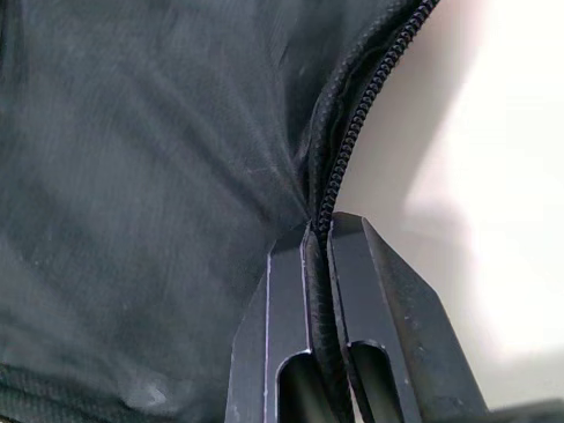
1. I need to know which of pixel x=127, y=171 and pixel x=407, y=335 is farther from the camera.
Pixel x=127, y=171.
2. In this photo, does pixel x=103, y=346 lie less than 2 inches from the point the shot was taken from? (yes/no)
No.
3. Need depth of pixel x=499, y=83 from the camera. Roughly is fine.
~4 inches.
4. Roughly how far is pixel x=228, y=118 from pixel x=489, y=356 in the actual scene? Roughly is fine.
~3 inches.
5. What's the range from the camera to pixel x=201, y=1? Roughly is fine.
~5 inches.
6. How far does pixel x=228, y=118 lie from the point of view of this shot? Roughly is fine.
~4 inches.
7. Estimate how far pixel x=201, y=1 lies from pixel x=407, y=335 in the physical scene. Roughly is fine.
~4 inches.
